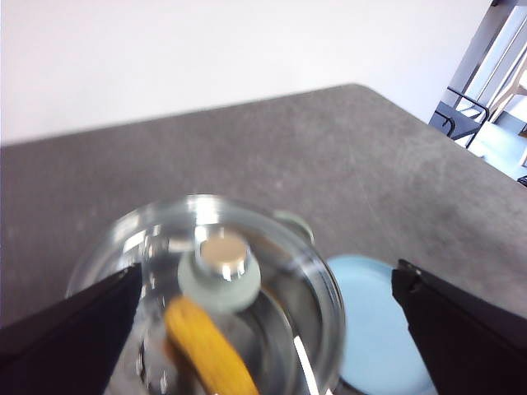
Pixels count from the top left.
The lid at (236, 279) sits 18 cm from the gripper's fingertips.
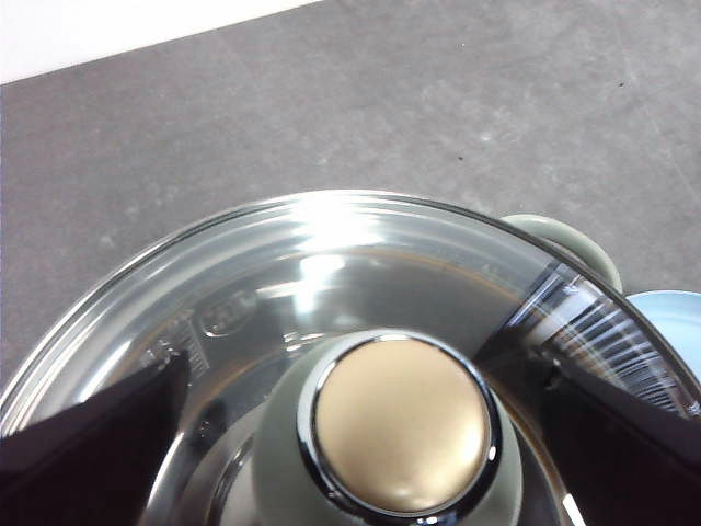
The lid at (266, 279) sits 8 cm from the gripper's fingertips.
